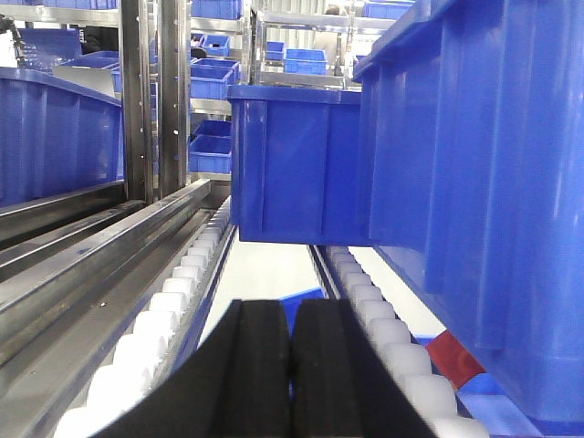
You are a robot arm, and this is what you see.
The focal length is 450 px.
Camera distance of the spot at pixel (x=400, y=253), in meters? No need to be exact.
roughly 0.34 meters
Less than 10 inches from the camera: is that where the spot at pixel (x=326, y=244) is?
nope
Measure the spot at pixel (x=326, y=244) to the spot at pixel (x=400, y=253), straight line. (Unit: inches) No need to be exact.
roughly 8 inches
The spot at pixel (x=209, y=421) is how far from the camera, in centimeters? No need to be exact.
roughly 7 centimeters
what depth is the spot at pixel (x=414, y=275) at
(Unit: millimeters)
roughly 297 millimeters
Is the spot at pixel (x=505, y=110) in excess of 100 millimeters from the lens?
yep
